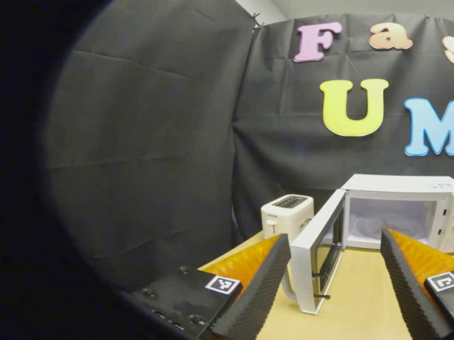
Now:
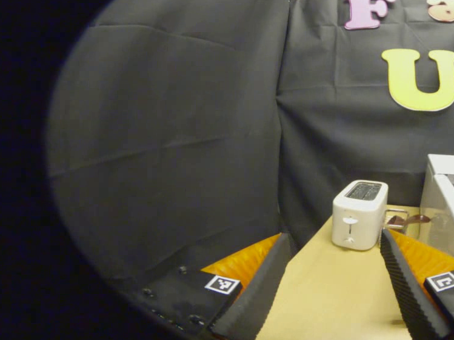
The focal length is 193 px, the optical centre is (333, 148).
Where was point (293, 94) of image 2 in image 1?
[245, 121]
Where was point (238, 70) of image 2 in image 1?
[201, 99]
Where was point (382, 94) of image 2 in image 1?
[317, 122]
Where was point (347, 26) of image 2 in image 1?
[295, 59]
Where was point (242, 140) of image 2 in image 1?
[202, 158]
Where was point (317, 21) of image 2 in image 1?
[272, 54]
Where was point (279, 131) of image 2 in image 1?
[233, 151]
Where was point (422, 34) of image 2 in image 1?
[359, 63]
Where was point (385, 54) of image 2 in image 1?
[322, 85]
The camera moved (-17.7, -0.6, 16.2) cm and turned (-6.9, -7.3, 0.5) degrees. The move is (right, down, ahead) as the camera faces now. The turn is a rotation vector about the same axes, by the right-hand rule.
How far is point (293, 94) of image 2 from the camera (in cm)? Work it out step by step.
Same point in image 1: (245, 121)
Lens distortion: too large to triangulate
Depth: about 90.2 cm
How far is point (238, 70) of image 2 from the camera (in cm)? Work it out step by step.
Same point in image 1: (201, 99)
Lens distortion: too large to triangulate
Depth: about 67.6 cm
